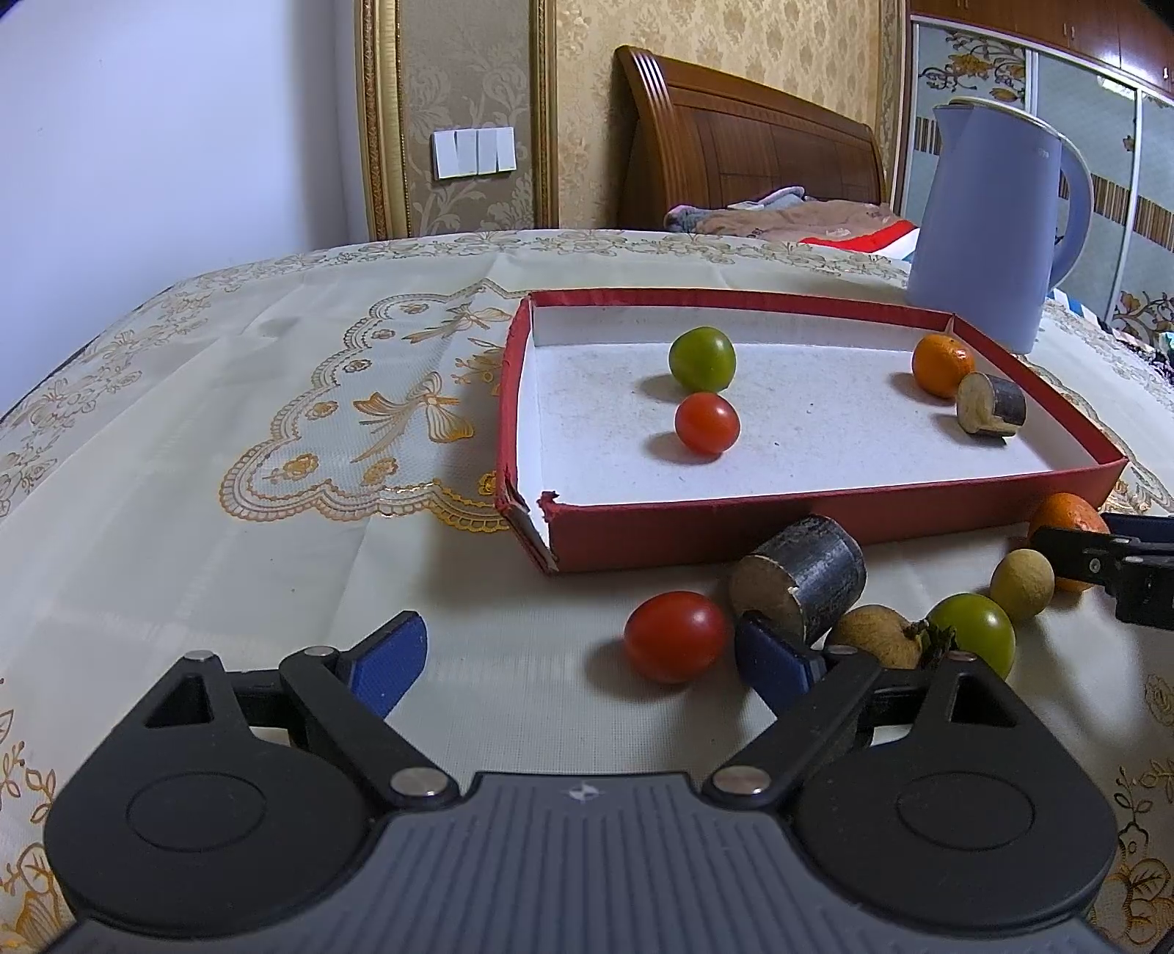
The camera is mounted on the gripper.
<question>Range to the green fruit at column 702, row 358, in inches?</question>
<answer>approx. 10.3 inches</answer>
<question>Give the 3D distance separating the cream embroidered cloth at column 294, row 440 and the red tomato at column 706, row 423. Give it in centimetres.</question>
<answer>approx. 19.4 centimetres</answer>
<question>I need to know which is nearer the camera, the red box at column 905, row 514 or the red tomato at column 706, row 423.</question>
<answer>the red box</answer>
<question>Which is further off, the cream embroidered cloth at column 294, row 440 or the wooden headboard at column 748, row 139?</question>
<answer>the wooden headboard</answer>
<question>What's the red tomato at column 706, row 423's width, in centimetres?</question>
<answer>approx. 2.7 centimetres</answer>
